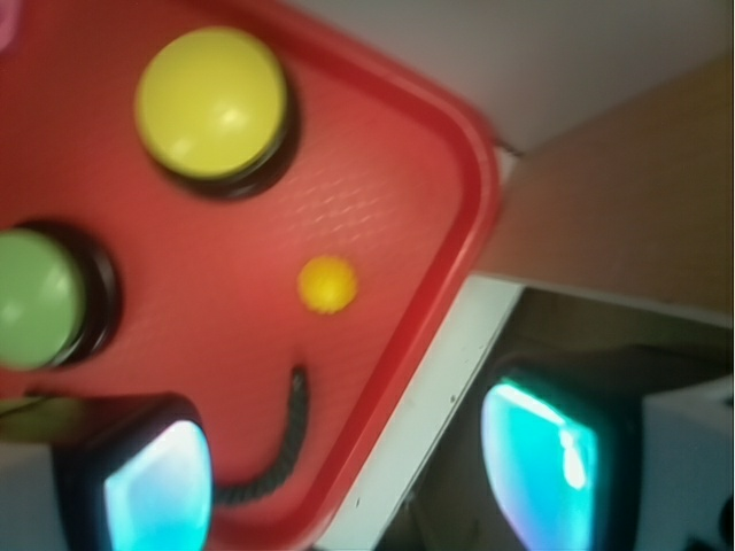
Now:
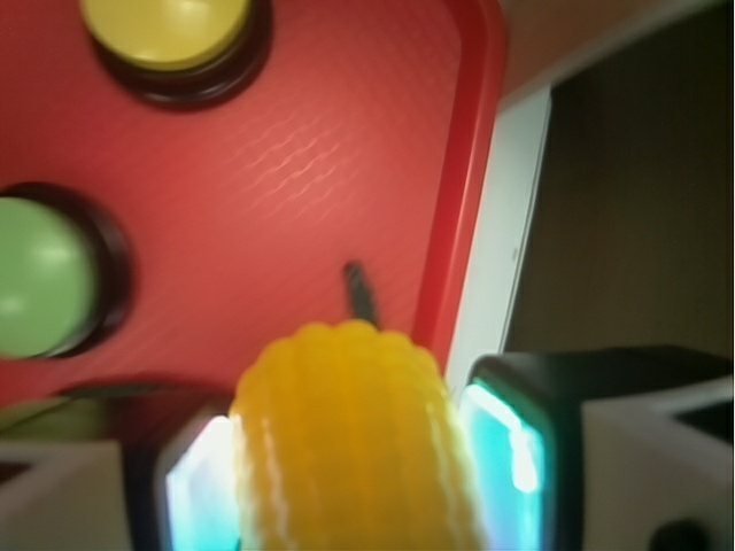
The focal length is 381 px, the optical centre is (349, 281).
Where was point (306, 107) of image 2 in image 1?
[306, 215]
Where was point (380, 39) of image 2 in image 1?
[395, 174]
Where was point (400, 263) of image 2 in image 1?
[346, 378]
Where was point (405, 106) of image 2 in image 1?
[398, 241]
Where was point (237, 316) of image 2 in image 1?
[186, 375]
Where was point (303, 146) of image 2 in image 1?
[292, 249]
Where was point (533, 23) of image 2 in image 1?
[528, 219]
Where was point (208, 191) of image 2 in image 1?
[196, 262]
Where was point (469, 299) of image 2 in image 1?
[401, 429]
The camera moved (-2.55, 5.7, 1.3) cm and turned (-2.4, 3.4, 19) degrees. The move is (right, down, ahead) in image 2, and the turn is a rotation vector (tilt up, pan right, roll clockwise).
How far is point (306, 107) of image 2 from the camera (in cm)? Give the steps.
Match in image 1: (306, 215)
Lens distortion: small
Without the rotation = (306, 215) rotated by (2.4, -3.4, -19) degrees = (261, 220)
Disparity in y = 220 - 107 = 113 px
Pixels from centre = 220 - 281 = -61 px
Depth = (focal length * move down - pixels from centre * move ahead) / disparity = (381 * 5.7 - (-61) * 1.3) / 113 = (2171.7 - (-79.3)) / 113 = 2251 / 113 = 19.9 cm
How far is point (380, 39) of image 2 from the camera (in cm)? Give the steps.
Match in image 1: (395, 174)
Lens distortion: too large to triangulate
Depth ≈ 19.6 cm
